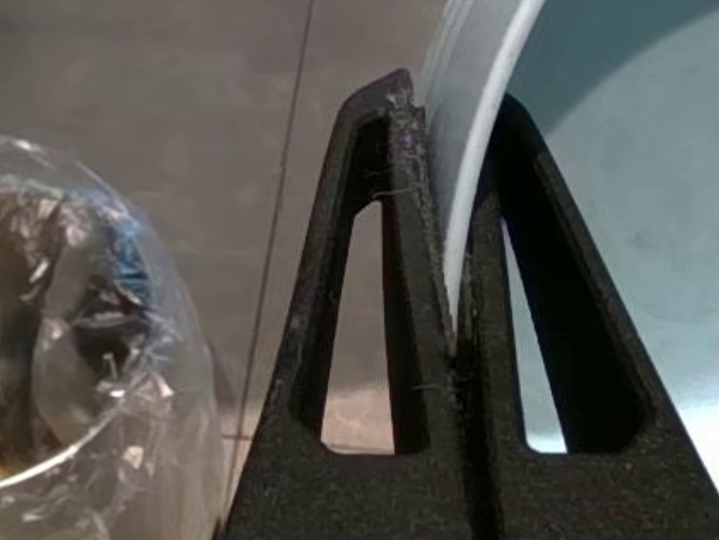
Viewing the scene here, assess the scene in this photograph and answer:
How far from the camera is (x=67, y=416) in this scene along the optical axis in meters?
0.595

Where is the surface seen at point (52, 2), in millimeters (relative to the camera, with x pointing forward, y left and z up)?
(1186, 336, 291)

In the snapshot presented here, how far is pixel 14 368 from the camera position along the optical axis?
2.116ft

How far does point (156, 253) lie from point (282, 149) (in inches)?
17.59

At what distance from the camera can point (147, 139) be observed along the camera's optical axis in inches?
42.14

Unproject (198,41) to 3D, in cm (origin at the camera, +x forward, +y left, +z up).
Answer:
(115.8, 17.1, 24.1)

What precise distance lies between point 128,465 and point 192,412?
49 mm

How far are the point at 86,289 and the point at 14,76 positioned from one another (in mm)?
578

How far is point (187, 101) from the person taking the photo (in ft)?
3.619

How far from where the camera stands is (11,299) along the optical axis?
64.2cm

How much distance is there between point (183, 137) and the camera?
1.073 m

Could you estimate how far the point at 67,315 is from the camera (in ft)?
1.989

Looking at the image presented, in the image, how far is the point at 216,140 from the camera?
1073mm

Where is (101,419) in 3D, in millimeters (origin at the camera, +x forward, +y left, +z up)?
(555, 128, -73)

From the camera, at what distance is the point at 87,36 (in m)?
1.154

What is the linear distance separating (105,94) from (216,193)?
0.175 metres
